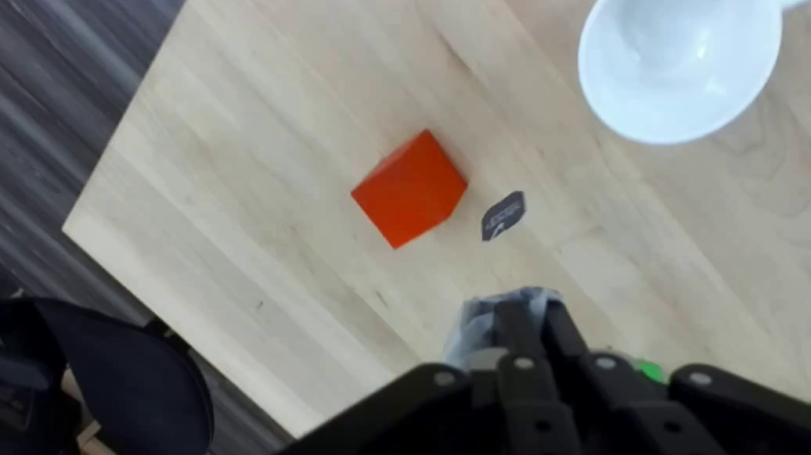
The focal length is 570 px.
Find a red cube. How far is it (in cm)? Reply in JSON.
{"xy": [410, 191], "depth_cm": 36.9}
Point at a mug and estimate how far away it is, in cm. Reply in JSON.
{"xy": [677, 70], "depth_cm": 25.3}
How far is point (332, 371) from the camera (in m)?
0.578
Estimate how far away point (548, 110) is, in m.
0.365
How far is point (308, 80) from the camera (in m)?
0.408
